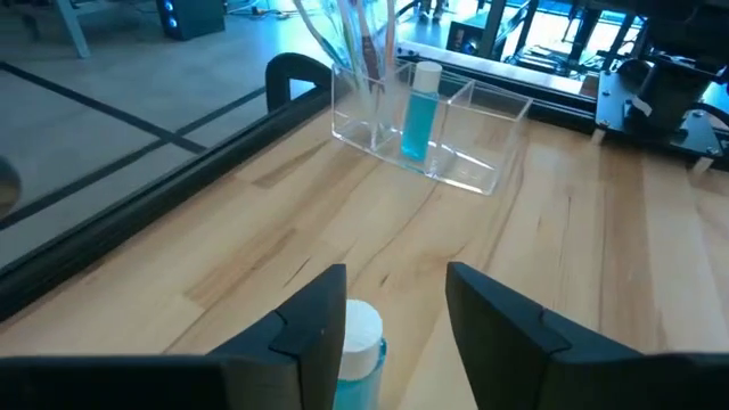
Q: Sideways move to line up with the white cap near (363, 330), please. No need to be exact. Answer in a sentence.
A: To line the gripper up with the white cap near (363, 330), it needs to move 1cm left.
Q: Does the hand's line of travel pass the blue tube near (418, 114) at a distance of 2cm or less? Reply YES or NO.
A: NO
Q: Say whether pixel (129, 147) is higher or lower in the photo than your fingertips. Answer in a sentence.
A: Pixel (129, 147) is higher in the photo.
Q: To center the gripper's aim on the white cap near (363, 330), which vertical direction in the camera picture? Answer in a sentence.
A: As shown by the wrist cam, the gripper reaches the white cap near (363, 330) in aim by moving down.
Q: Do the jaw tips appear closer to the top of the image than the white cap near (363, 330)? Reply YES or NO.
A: YES.
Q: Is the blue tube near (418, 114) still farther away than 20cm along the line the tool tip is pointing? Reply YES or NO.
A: YES
